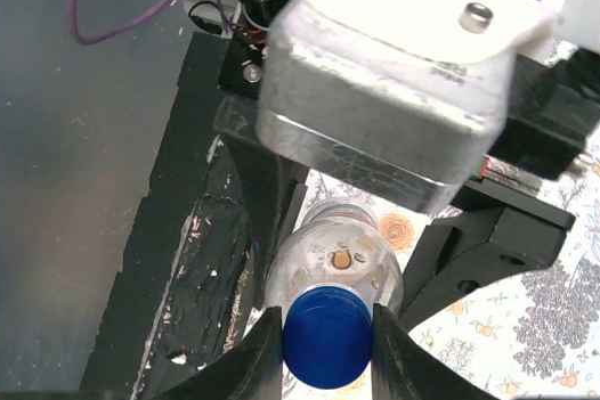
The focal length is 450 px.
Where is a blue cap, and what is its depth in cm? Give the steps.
Location: (327, 327)
Endpoints: (327, 286), (327, 389)
Size in pixels = 389 − 286 = 103 px
Actual size ≈ 3.3 cm
Distance = focal length × actual size ÷ size in pixels = 450 × 3.3 ÷ 103 = 14.4 cm
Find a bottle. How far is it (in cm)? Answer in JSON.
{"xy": [335, 269], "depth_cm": 17.6}
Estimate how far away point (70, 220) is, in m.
0.461
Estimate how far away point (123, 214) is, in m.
0.460
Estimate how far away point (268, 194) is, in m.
0.163
